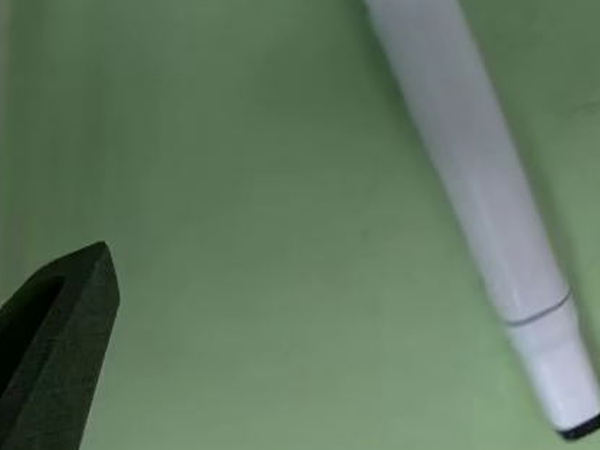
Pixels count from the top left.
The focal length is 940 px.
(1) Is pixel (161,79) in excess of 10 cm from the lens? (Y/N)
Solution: Y
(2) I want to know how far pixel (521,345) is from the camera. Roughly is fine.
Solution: 19 cm
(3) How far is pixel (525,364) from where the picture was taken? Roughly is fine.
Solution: 20 cm
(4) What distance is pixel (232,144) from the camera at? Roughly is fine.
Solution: 18 cm
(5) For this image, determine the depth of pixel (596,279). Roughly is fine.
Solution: 20 cm
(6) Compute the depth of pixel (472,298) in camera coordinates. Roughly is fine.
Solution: 20 cm
